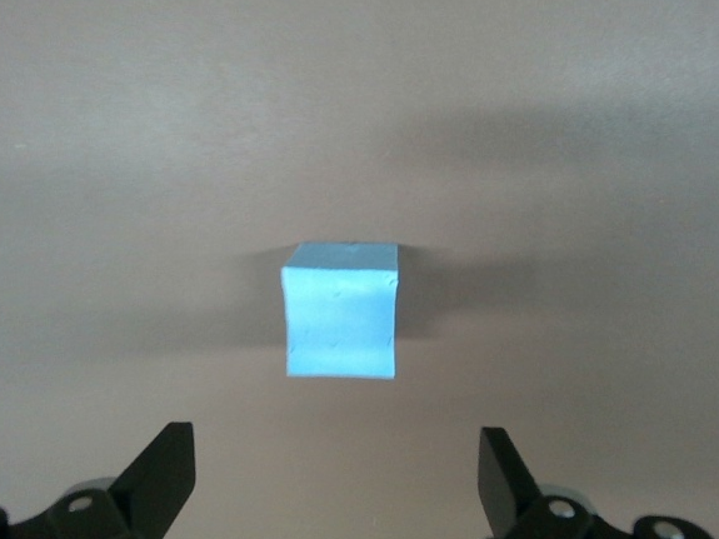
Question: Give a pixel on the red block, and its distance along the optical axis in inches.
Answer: I don't see any red block in this image.

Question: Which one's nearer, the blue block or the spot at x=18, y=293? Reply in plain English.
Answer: That's the blue block.

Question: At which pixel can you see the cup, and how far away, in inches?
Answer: The camera can't see the cup from here.

